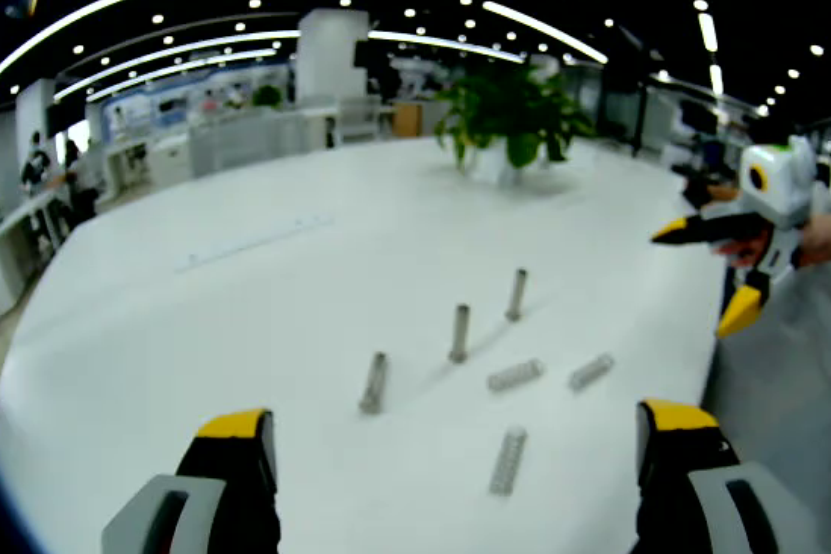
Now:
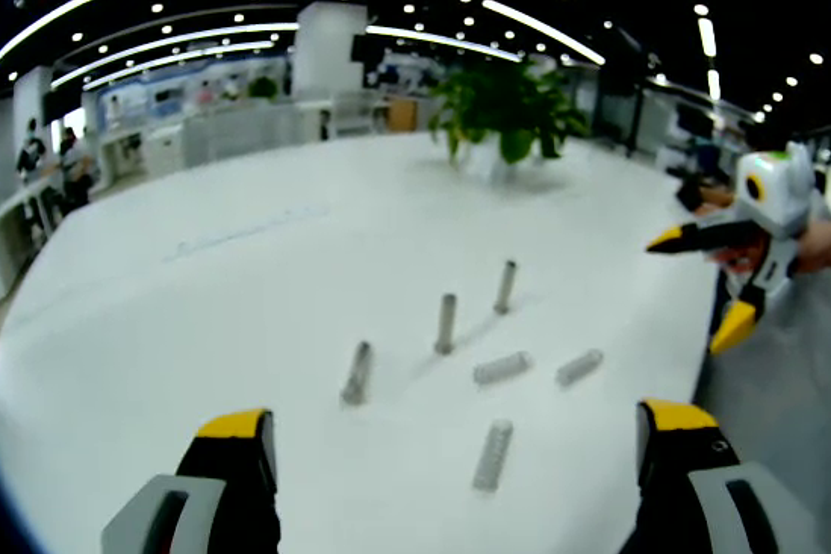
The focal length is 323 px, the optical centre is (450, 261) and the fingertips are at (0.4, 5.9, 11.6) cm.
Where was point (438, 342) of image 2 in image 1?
[452, 351]
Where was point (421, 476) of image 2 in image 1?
[437, 482]
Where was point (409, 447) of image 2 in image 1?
[425, 454]
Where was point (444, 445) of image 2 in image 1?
[459, 452]
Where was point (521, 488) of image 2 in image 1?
[533, 491]
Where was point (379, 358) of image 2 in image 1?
[394, 368]
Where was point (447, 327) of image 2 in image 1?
[461, 336]
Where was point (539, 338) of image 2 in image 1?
[550, 344]
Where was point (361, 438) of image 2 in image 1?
[375, 445]
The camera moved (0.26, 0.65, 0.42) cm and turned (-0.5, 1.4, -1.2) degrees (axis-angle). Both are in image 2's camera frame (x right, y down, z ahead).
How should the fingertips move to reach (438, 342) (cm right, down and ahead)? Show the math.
Same point in image 1: (452, 351)
Lens distortion: small
With the camera's turn undone = (452, 351) rotated by (0.5, -1.4, 1.2) degrees = (442, 348)
Disparity in y = 348 - 342 = 6 px, too small to triangulate
Depth ≈ 27.3 cm
Right of the camera ≈ -1.0 cm
Down from the camera ≈ 7.0 cm
From the fingertips = (right, down, depth) - fingertips = (-1.0, 7.0, 27.3) - (0.4, 5.9, 11.6) = (-1.4, 1.1, 15.7) cm
Between the fingers? no
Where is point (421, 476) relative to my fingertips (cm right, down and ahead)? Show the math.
Same point in image 1: (437, 482)
Lens distortion: too large to triangulate
Depth ≈ 17.5 cm
Right of the camera ≈ -1.9 cm
Down from the camera ≈ 13.9 cm
From the fingertips = (right, down, depth) - fingertips = (-1.9, 13.9, 17.5) - (0.4, 5.9, 11.6) = (-2.3, 8.0, 5.9) cm
Between the fingers? no
